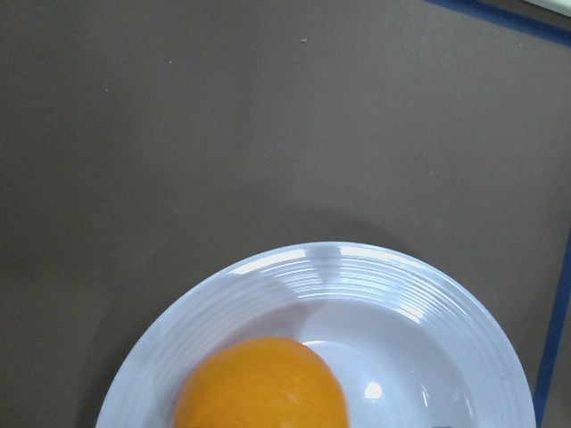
Operator: So how far away from us is pixel [291, 115] in this picture, in inches? Reply in plain English.
Robot: Somewhere near 9.2 inches.
Operator: Estimate how far from the lens pixel [266, 49] is. [inches] Reply in plain English.
Robot: About 9.1 inches from the camera.
Operator: Pixel [475, 69] to pixel [551, 245], how far, in inches? Reply in plain English.
Robot: Just about 4.7 inches.
